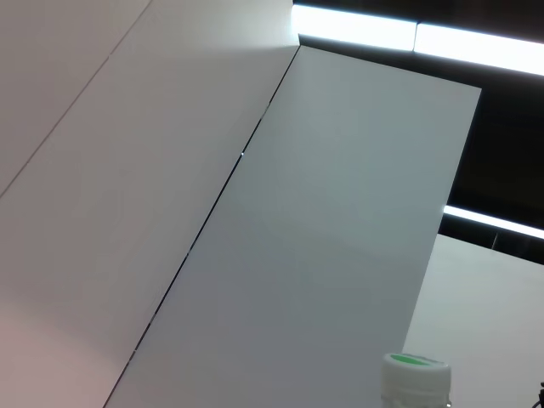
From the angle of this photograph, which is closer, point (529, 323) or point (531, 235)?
point (529, 323)

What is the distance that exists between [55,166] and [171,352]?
392mm

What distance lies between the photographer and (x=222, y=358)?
0.837 meters

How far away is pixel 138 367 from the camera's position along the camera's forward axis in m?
0.841

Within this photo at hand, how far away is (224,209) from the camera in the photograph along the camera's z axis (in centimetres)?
98.3

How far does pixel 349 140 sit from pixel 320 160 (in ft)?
0.248

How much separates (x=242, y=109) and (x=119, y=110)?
1.191ft

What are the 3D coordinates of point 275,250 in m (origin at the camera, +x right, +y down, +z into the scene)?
(0.017, 0.079, 0.930)

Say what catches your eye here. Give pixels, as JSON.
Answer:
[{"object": "cap", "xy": [414, 374]}]

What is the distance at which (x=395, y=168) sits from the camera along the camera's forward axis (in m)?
1.004

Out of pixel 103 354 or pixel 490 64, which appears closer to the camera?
pixel 103 354

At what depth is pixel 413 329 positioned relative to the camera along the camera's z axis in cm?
292.8

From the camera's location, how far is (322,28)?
348.2 centimetres

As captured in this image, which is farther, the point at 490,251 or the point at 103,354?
the point at 490,251

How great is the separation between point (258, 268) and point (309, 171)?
22.7 cm

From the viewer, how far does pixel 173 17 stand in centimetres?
72.1

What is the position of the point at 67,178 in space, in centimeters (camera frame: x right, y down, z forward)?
(-23.4, -3.3, 61.5)

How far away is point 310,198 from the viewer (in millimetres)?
983
